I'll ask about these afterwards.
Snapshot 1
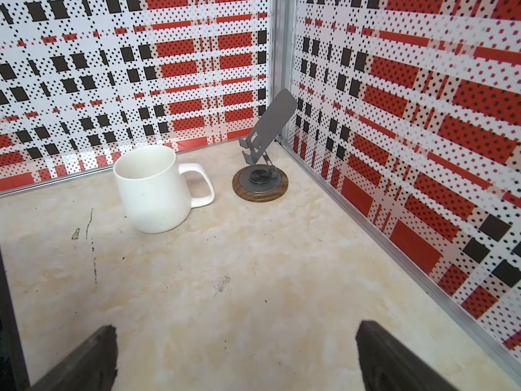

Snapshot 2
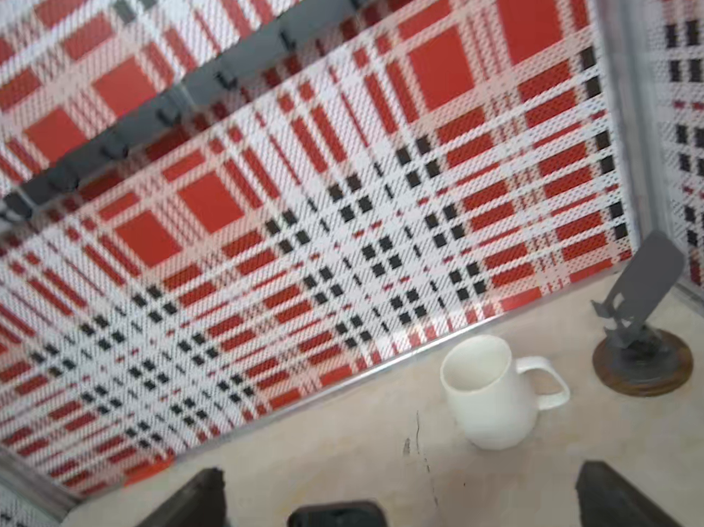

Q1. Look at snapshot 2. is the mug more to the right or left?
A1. Right

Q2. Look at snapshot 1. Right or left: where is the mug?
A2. Left

